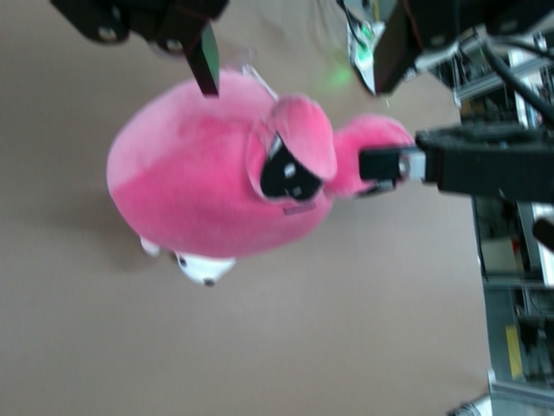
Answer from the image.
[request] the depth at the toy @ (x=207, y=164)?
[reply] The camera is 20.6 cm from the toy @ (x=207, y=164).
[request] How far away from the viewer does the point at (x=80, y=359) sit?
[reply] Close to 44.3 cm.
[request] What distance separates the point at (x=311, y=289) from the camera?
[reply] 73.2 cm, roughly.
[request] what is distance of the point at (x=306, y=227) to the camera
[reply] The camera is 24.3 cm from the point at (x=306, y=227).
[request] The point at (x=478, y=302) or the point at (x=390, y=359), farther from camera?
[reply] That's the point at (x=478, y=302).
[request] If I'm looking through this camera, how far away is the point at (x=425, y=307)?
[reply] It's roughly 102.4 cm from the lens.
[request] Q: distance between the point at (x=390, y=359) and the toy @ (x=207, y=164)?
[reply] ~86.1 cm
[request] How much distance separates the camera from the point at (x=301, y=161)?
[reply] 18.9 cm or so.
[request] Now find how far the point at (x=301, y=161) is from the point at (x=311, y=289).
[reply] They're about 58.4 cm apart.
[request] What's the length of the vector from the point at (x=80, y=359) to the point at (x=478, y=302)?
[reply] Around 135.1 cm, point to point.
